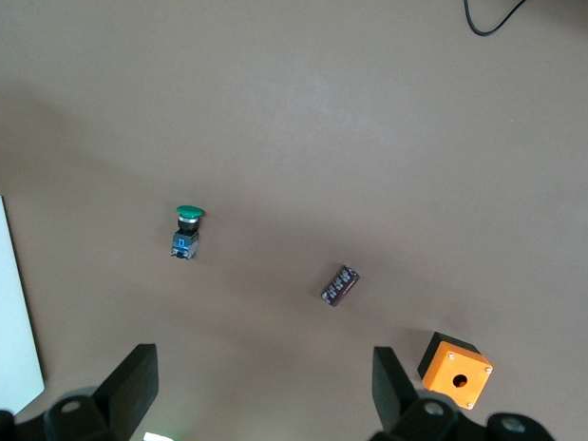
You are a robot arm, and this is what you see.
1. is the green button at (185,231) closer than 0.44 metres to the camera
no
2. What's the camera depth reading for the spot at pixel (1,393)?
roughly 0.564 metres
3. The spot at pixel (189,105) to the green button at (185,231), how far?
roughly 0.194 metres
